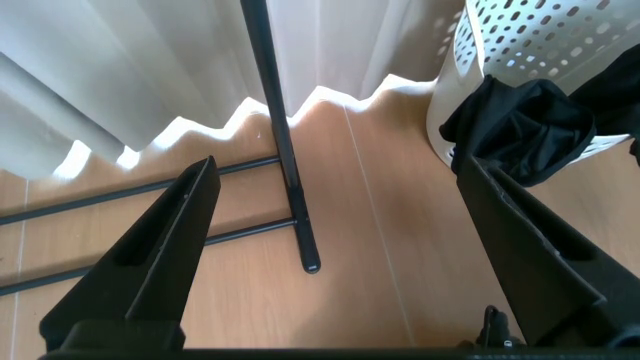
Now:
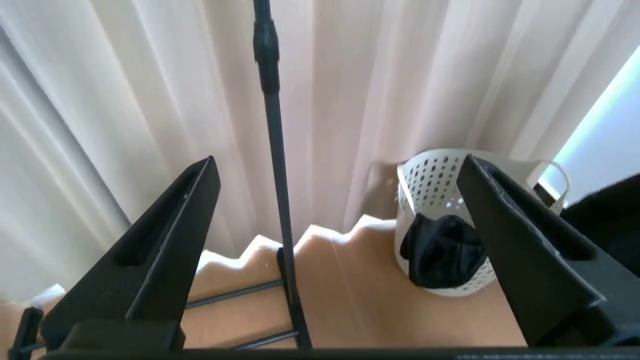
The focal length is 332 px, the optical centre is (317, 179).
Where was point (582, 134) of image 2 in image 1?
out of view
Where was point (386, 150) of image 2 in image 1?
out of view
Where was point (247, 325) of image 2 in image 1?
[236, 209]
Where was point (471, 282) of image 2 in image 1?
hidden
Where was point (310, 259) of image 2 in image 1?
[315, 130]
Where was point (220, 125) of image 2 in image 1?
out of view
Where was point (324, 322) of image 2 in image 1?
[330, 209]
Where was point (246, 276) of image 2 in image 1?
[234, 149]
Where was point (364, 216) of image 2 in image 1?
[390, 76]
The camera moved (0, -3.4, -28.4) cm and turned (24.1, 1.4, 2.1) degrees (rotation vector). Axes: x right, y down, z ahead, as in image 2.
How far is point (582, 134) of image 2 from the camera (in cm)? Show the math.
Match in image 1: out of view, so can't triangulate
Depth by eye ≈ 107.8 cm
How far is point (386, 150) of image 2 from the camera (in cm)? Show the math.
Match in image 1: out of view, so can't triangulate
Depth by eye ≈ 98.8 cm
